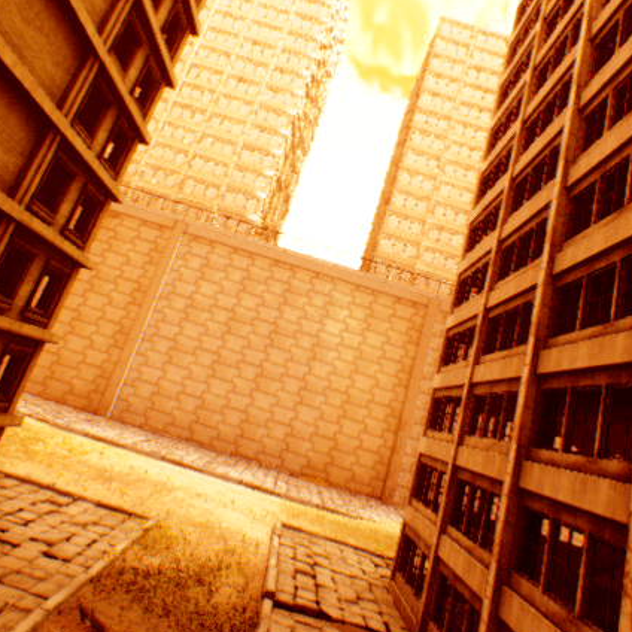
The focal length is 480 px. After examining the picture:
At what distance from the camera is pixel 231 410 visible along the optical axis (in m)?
42.3

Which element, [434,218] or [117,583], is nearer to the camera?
[117,583]

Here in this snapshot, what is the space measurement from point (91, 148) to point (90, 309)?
29588 millimetres

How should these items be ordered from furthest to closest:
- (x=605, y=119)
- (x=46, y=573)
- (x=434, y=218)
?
(x=434, y=218)
(x=46, y=573)
(x=605, y=119)

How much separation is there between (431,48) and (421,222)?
89.0ft

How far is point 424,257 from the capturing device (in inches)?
2187

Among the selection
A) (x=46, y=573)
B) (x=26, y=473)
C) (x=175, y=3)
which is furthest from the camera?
(x=26, y=473)

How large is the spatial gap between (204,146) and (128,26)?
4195cm

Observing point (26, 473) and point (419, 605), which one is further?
point (26, 473)

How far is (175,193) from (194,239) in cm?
1343

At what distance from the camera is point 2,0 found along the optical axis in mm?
11159

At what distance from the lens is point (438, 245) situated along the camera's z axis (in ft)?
183

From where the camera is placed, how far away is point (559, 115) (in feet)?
55.4

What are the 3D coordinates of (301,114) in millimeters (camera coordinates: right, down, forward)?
(-1894, -27688, 62511)

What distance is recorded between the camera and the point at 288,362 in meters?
43.3

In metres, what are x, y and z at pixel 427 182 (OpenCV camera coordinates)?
(13.78, -16.71, 57.33)

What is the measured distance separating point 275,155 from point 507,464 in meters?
50.6

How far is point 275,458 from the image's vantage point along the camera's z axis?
4181 centimetres

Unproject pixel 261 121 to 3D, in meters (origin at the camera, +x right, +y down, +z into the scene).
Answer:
(-6.77, -24.50, 57.61)

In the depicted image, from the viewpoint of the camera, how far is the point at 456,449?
709 inches

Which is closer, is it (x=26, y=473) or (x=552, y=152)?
(x=552, y=152)

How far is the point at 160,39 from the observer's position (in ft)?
59.7

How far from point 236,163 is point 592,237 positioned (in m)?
50.0
